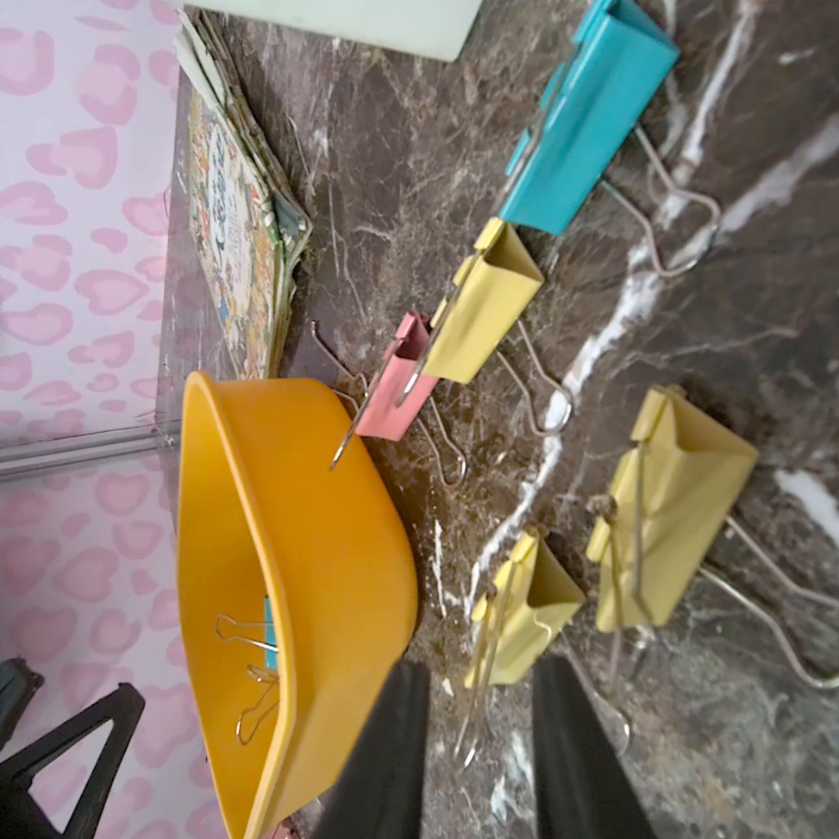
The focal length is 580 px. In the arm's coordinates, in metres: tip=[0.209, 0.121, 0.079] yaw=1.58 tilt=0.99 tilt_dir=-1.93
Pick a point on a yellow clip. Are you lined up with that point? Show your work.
Yellow clip: pixel (698, 463)
Where the gripper would land, going straight down: (721, 570)
Gap right in the picture ~ 0.003 m
Gap up in the picture ~ 0.027 m
Picture right, in the arm's axes = (cos(yaw), sin(yaw)) = (cos(1.58), sin(1.58)) = (-0.009, 1.000)
Picture up, in the arm's axes = (-sin(yaw), cos(yaw)) = (-1.000, -0.009)
Move = gap right * picture right + gap up * picture up = 0.003 * (-0.009, 1.000) + 0.027 * (-1.000, -0.009) = (-0.027, 0.003) m
Goal = tip + move = (0.209, 0.121) + (-0.027, 0.003) = (0.182, 0.124) m
Length of the move = sqrt((-0.027)**2 + 0.003**2) = 0.027 m
Lined up (within 0.02 m)? 0.027 >= 0.02, so no
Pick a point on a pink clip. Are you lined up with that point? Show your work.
Pink clip: pixel (387, 416)
Where the gripper would land, going straight down: (721, 570)
Gap right in the picture ~ -0.137 m
Gap up in the picture ~ 0.007 m
Picture right, in the arm's axes = (cos(yaw), sin(yaw)) = (cos(1.58), sin(1.58)) = (-0.009, 1.000)
Picture up, in the arm's axes = (-sin(yaw), cos(yaw)) = (-1.000, -0.009)
Move = gap right * picture right + gap up * picture up = -0.137 * (-0.009, 1.000) + 0.007 * (-1.000, -0.009) = (-0.006, -0.137) m
Goal = tip + move = (0.209, 0.121) + (-0.006, -0.137) = (0.203, -0.016) m
Length of the move = sqrt((-0.006)**2 + (-0.137)**2) = 0.137 m
Lined up (within 0.02 m)? 0.137 >= 0.02, so no
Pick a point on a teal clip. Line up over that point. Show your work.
Teal clip: pixel (600, 90)
Where the gripper would land, going straight down: (721, 570)
Gap right in the picture ~ -0.026 m
Gap up in the picture ~ 0.101 m
Picture right, in the arm's axes = (cos(yaw), sin(yaw)) = (cos(1.58), sin(1.58)) = (-0.009, 1.000)
Picture up, in the arm's axes = (-sin(yaw), cos(yaw)) = (-1.000, -0.009)
Move = gap right * picture right + gap up * picture up = -0.026 * (-0.009, 1.000) + 0.101 * (-1.000, -0.009) = (-0.101, -0.027) m
Goal = tip + move = (0.209, 0.121) + (-0.101, -0.027) = (0.108, 0.094) m
Length of the move = sqrt((-0.101)**2 + (-0.027)**2) = 0.105 m
Already lined up (within 0.02 m)? 0.105 >= 0.02, so no
